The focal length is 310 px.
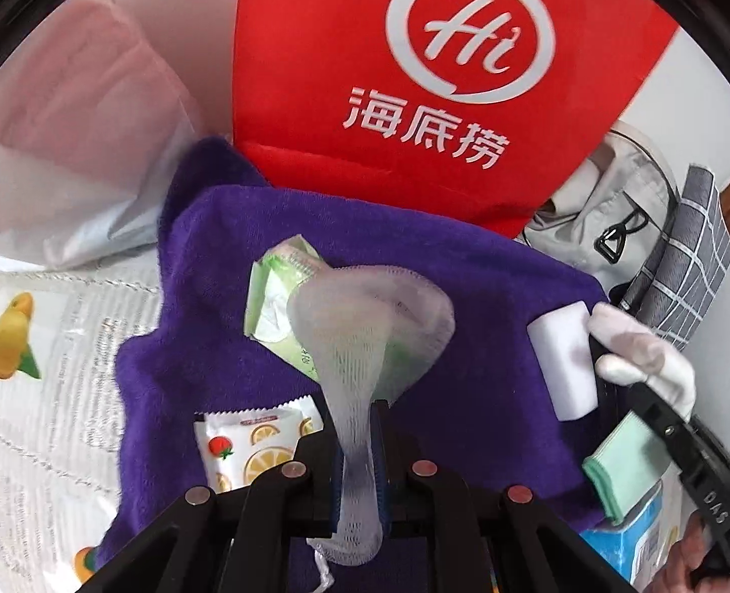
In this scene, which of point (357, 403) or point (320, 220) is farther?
point (320, 220)

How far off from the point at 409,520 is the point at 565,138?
214 millimetres

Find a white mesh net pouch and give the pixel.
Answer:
[369,333]

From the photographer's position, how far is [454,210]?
0.208m

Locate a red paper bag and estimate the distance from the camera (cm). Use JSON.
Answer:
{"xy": [427, 96], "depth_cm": 13.8}

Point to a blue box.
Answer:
(623, 545)

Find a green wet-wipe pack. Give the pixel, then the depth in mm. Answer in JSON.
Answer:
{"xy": [276, 293], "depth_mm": 142}

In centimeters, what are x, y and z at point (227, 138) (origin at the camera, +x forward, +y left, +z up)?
(16.8, 8.7, 10.5)

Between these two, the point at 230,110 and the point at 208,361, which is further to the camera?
the point at 230,110

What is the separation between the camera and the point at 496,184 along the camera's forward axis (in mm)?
186

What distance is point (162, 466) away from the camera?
3.58 inches

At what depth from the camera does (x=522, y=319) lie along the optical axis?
8.67 inches

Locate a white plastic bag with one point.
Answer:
(69,132)

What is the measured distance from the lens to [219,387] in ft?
0.429

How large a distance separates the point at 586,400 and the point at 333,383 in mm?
183

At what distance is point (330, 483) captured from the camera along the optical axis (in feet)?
0.226

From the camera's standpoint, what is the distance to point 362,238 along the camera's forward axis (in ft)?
0.615

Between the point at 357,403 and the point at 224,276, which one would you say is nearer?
the point at 357,403

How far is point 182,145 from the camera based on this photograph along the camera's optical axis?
149mm

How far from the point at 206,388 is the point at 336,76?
167 millimetres

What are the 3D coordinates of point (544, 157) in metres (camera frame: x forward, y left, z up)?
(0.164, -0.116, 0.094)

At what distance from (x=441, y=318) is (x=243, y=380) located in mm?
101

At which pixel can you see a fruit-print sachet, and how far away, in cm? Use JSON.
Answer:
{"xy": [255, 444], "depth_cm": 12.3}
